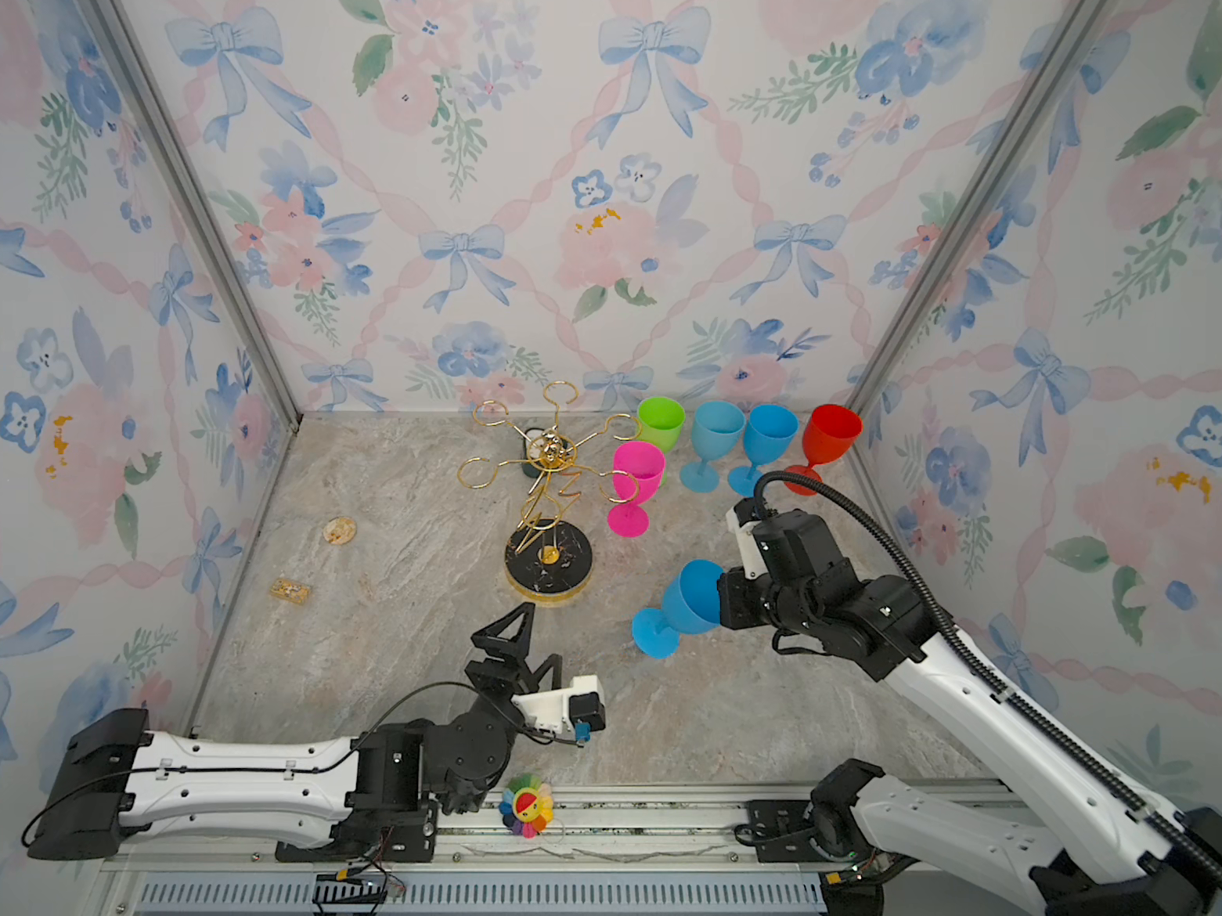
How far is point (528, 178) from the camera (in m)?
0.903
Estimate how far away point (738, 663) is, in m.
0.904
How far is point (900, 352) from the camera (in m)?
1.103
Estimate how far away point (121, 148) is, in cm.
76.6
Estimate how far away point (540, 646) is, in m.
0.919
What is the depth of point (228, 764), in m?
0.497
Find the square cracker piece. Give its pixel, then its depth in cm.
(298, 593), 96.3 cm
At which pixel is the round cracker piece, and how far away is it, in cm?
(338, 531), 104.8 cm
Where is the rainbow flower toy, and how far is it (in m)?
(526, 804), 0.767 m
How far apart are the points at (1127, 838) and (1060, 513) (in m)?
0.518
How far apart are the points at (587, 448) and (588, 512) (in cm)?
16.0
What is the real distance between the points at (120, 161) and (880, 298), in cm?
120.4
